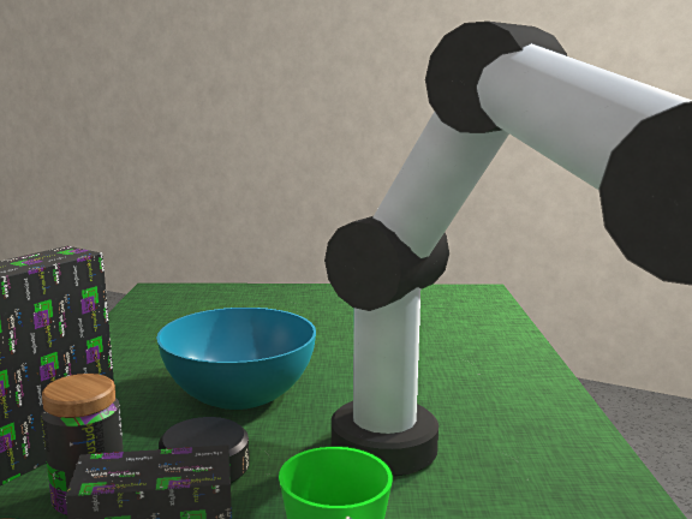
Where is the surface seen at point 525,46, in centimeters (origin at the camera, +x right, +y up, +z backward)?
(12.7, 15.2, -51.9)

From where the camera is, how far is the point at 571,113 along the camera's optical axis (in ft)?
1.375

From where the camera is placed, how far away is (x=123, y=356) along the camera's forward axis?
94.1 cm

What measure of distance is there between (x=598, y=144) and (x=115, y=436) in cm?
44.2

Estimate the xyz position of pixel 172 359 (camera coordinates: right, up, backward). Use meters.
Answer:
(-0.187, -0.108, -0.749)

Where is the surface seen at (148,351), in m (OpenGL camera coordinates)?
(-0.273, -0.127, -0.959)

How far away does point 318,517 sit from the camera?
486 mm

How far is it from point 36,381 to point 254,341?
302mm

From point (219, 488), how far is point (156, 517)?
0.169ft

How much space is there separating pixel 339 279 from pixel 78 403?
0.815 feet

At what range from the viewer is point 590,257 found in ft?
9.120

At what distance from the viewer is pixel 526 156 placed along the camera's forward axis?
2.801m

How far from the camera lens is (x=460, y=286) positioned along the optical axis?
4.185 feet

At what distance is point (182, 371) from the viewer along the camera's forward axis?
0.746m

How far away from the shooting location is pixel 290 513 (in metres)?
0.505

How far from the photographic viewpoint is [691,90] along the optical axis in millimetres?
2513
